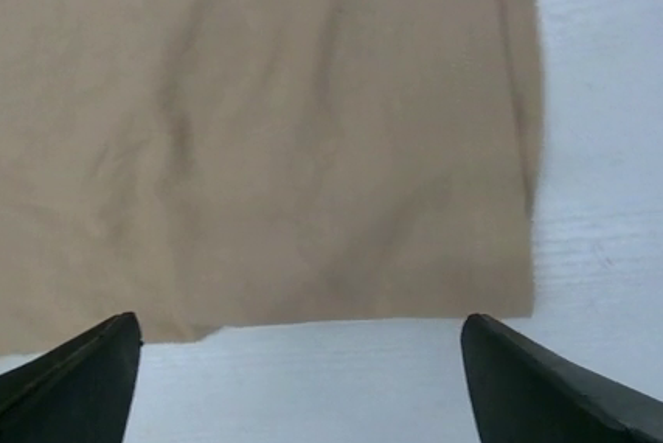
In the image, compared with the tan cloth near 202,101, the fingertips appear lower.
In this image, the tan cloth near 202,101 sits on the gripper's left.
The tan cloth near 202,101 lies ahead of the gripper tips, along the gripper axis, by 144 mm.
